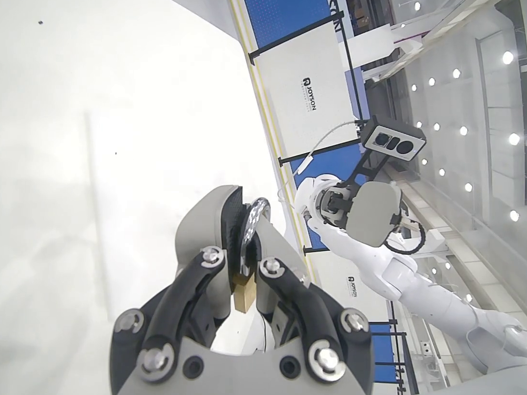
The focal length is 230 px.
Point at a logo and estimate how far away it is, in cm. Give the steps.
Position in the image: (308, 92)
Opposite edges: (305, 78), (311, 110)
Apparent span = √((311 − 305)² + (110 − 78)²) = 33 px
Physical span ≈ 39.3 cm
Depth = focal length × physical span / apparent span = 230 × 39.3 / 33 = 273.9 cm
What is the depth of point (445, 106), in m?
6.12
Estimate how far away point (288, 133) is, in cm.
314.7
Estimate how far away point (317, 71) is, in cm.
270.2
